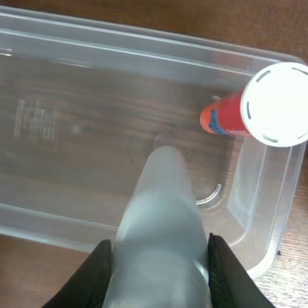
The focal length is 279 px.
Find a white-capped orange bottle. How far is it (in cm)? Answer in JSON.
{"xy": [284, 103], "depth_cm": 11.2}
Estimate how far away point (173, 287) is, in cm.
8.0
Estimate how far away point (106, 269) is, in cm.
8.1
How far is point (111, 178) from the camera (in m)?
0.266
